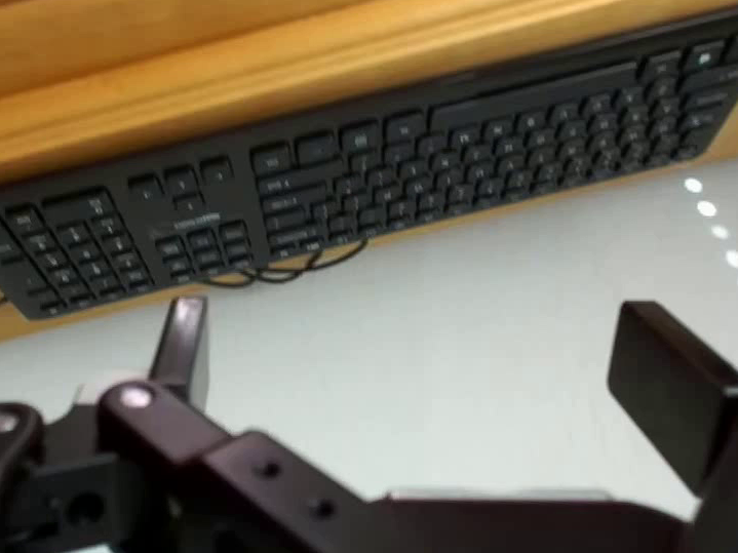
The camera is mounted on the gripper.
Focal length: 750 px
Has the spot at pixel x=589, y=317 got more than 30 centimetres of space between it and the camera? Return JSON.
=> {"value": true}
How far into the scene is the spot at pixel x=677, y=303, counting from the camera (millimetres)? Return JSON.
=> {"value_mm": 599}
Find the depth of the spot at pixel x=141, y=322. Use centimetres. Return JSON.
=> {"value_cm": 56.9}
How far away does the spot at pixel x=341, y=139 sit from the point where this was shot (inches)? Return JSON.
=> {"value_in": 15.5}
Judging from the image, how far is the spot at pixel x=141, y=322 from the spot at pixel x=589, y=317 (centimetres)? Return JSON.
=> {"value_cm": 34.0}
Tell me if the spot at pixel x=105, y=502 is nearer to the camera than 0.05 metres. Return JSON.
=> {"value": false}
